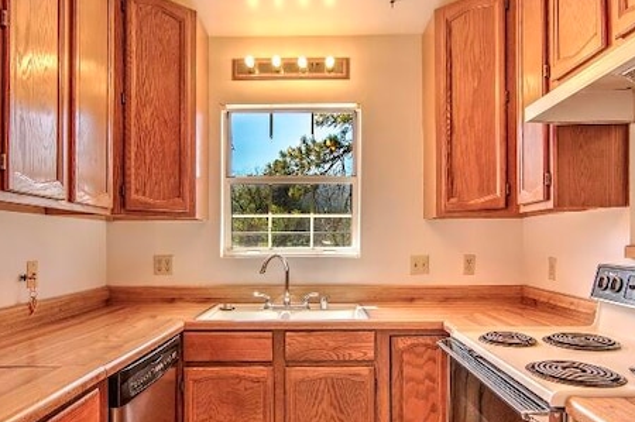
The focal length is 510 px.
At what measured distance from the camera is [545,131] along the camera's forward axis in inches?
74.1

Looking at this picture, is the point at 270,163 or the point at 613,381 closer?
the point at 613,381

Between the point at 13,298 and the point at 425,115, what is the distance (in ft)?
6.74

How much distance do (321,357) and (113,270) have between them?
1.24 metres

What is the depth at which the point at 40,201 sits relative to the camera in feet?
4.89

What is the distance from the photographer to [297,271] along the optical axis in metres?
2.69

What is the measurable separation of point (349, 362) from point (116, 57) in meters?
1.59

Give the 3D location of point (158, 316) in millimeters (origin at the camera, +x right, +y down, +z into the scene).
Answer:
(-690, 459, 2182)

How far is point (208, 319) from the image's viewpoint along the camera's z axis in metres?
2.15

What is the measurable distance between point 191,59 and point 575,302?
77.9 inches

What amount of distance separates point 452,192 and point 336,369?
94cm

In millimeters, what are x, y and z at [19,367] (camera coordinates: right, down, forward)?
(-780, 409, 1295)

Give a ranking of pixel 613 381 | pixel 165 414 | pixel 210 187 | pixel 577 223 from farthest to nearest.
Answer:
pixel 210 187, pixel 577 223, pixel 165 414, pixel 613 381

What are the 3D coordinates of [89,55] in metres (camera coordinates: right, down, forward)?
(-0.84, -0.57, 1.83)

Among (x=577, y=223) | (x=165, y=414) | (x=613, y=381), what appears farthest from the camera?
(x=577, y=223)

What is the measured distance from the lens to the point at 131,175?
211 cm

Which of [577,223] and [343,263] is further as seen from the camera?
[343,263]

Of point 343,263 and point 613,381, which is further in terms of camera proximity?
point 343,263

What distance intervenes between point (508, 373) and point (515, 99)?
3.91 feet

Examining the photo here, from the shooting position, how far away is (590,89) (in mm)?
1592

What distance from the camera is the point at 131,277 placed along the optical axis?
8.63 ft

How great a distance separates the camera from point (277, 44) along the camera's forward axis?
271 cm

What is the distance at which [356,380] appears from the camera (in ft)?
6.96
